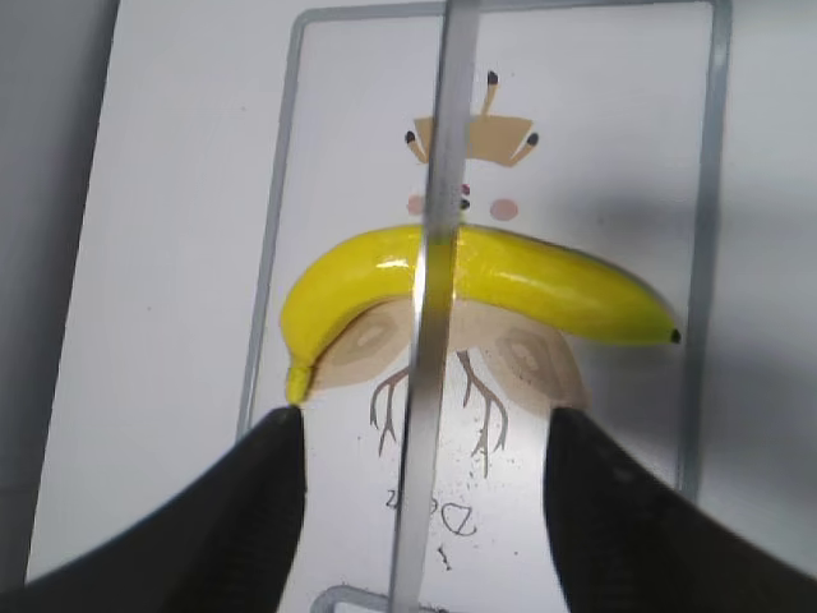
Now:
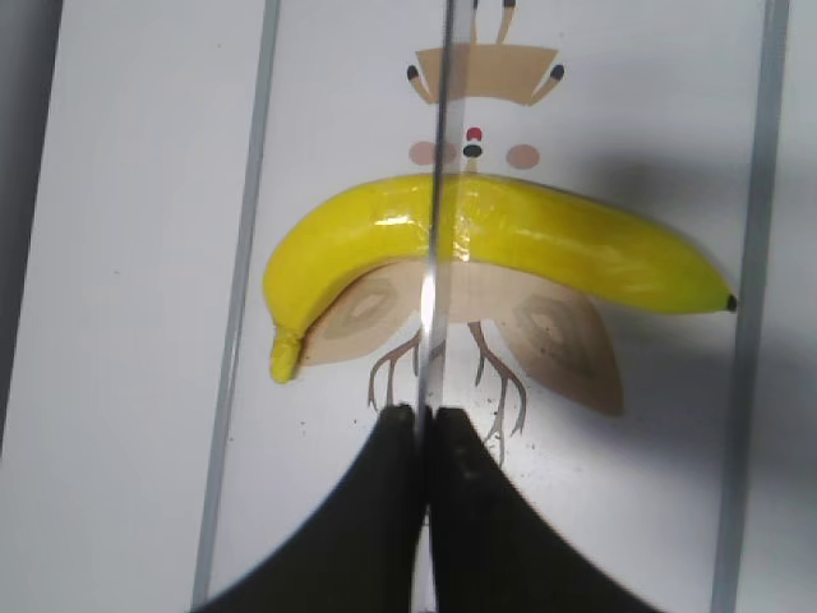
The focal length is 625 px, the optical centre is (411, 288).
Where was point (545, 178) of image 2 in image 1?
[522, 228]
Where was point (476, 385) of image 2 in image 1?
[464, 406]
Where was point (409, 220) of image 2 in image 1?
[405, 263]
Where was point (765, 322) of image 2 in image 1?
[709, 353]
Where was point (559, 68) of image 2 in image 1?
[534, 136]
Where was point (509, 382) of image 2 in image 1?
[493, 403]
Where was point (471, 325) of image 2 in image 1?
[459, 353]
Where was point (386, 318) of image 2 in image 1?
[386, 347]
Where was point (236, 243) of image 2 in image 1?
[257, 280]
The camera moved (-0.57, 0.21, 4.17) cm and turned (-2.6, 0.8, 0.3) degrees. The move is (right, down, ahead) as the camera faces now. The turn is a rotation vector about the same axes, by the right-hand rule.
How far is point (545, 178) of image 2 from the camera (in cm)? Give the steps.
In image 1: (522, 228)
Lens distortion: small
Without the rotation = (522, 228) rotated by (2.6, -0.8, -0.3) degrees = (513, 199)
Disparity in x = 513 - 545 = -32 px
Pixels from centre = 513 - 411 = 102 px
Depth = (focal length × move right - pixels from centre × move ahead) / disparity = (625 × (-0.57) - 102 × 4.17) / (-32) = (-356.25 - 425.34) / (-32) = -781.59 / (-32) = 24.4 cm
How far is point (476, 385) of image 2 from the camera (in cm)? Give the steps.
In image 1: (464, 406)
Lens distortion: small
Without the rotation = (464, 406) rotated by (2.6, -0.8, -0.3) degrees = (455, 376)
Disparity in x = 455 - 476 = -21 px
Pixels from centre = 455 - 411 = 44 px
Depth = (focal length × move right - pixels from centre × move ahead) / disparity = (625 × (-0.57) - 44 × 4.17) / (-21) = (-356.25 - 183.48) / (-21) = -539.73 / (-21) = 25.7 cm
